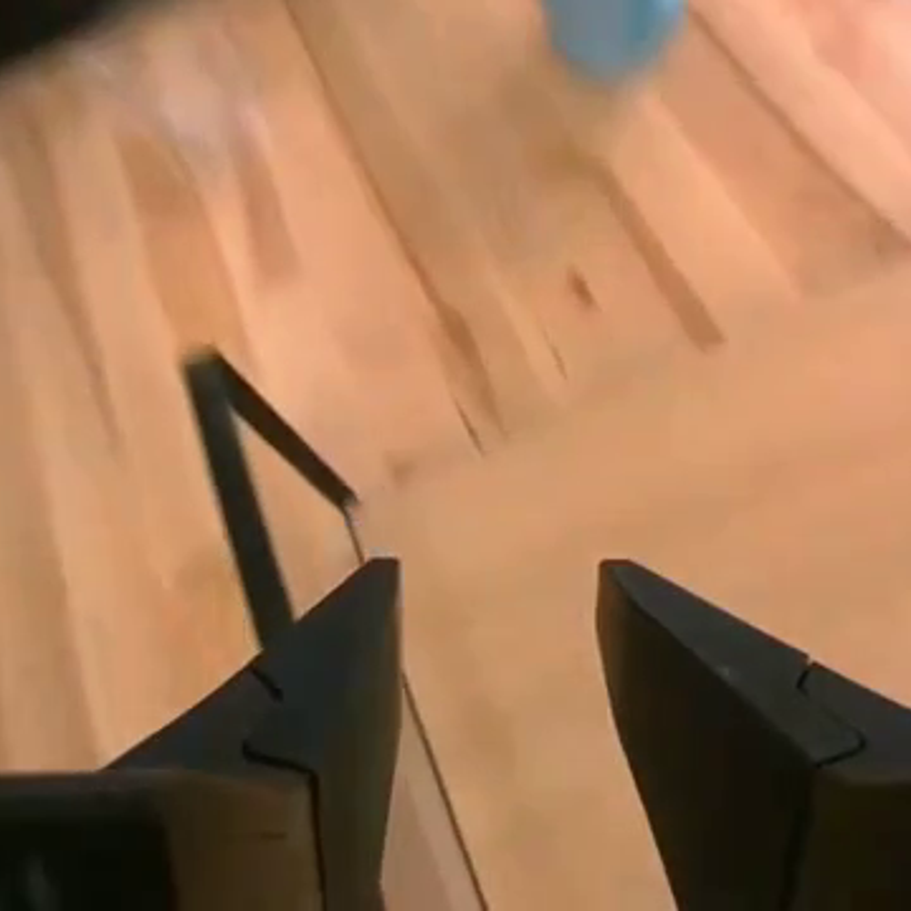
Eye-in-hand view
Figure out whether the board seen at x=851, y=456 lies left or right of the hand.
right
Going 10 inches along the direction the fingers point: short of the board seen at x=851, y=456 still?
No
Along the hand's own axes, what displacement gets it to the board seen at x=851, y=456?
5.9 inches to the right, 2.4 inches down, 8.2 inches forward
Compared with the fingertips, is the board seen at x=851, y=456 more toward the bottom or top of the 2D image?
Top
